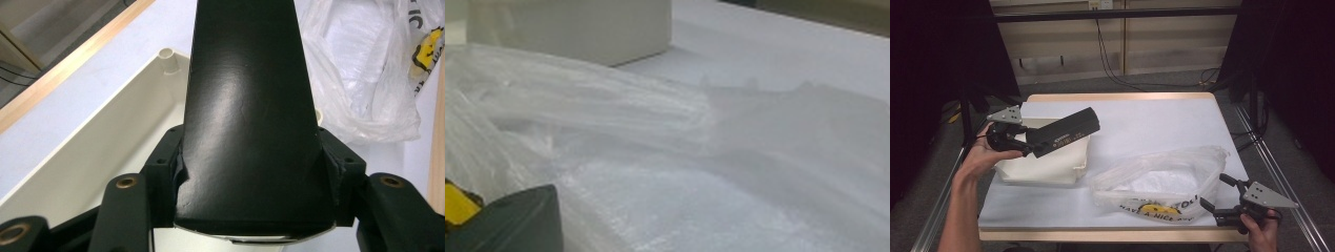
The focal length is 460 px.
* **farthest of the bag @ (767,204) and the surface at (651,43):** surface at (651,43)
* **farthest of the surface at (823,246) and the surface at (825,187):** surface at (825,187)
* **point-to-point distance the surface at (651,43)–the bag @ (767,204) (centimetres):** 27
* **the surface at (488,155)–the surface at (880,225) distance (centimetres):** 20
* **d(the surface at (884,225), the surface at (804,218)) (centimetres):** 4
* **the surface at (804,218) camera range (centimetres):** 23
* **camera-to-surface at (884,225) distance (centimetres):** 22
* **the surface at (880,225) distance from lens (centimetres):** 22
